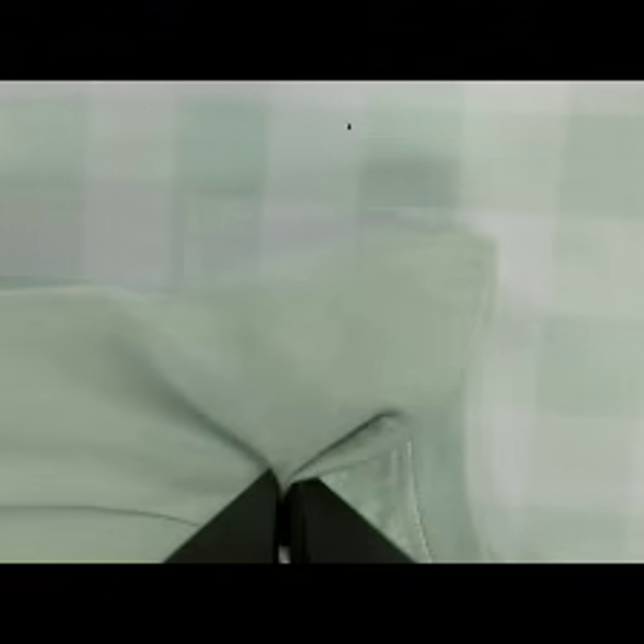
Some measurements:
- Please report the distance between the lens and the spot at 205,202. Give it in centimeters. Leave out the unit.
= 28.8
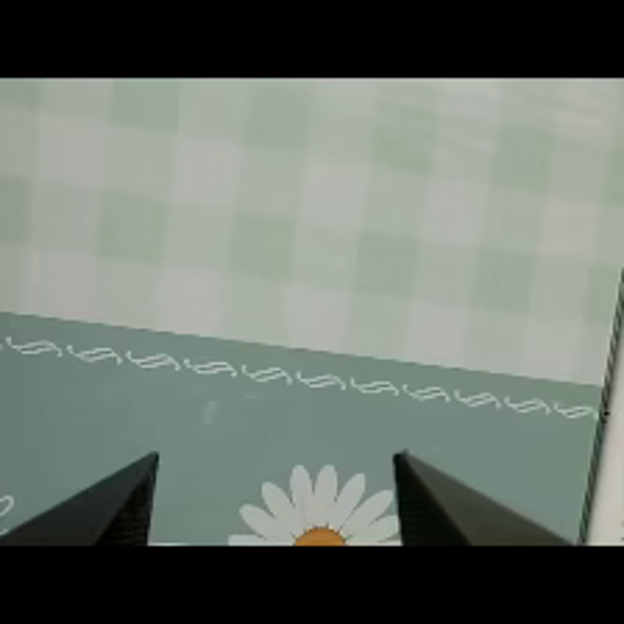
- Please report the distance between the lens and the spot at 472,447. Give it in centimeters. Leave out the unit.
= 44.6
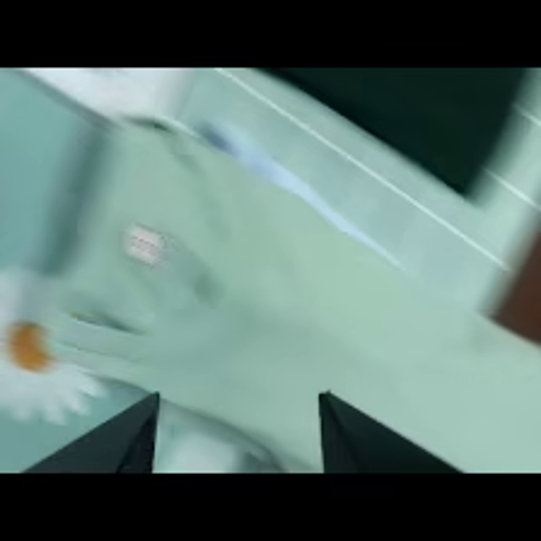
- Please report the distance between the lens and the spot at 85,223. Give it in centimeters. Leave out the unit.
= 44.7
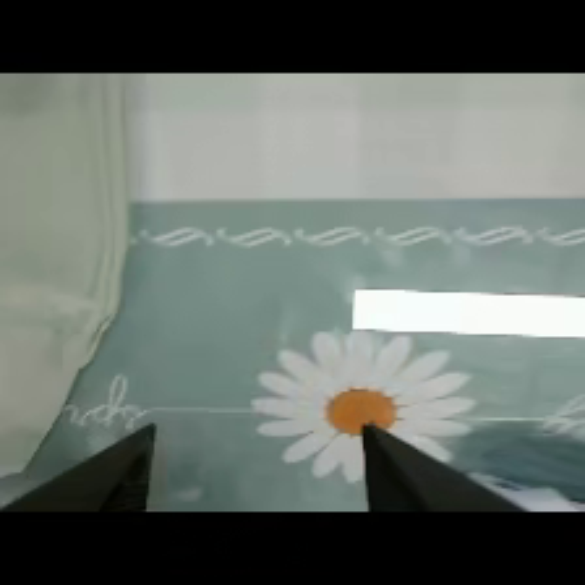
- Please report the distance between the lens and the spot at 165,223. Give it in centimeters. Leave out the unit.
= 29.6
